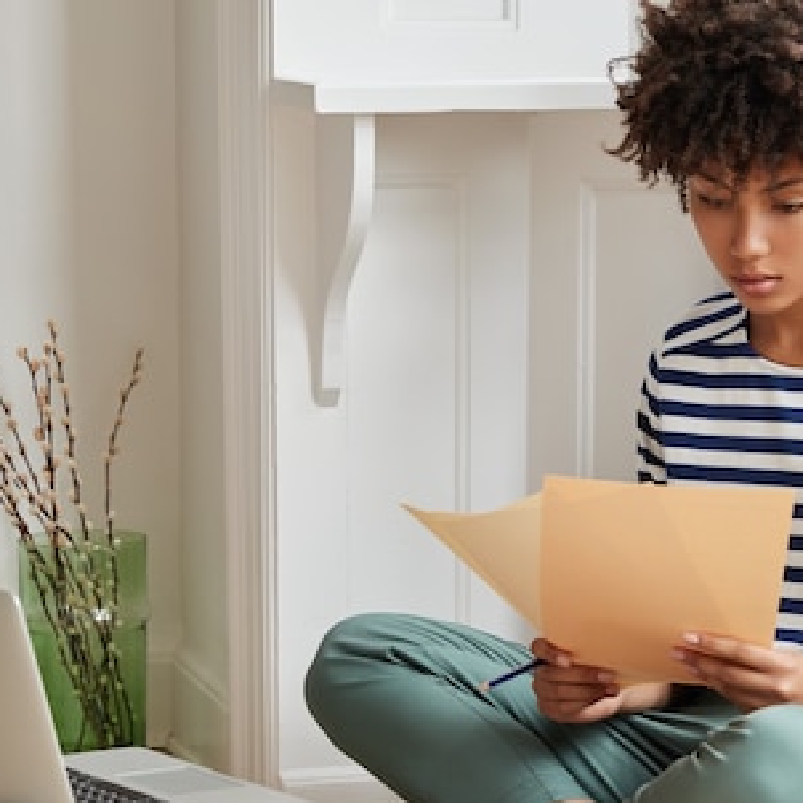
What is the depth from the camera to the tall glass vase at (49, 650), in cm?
286.5
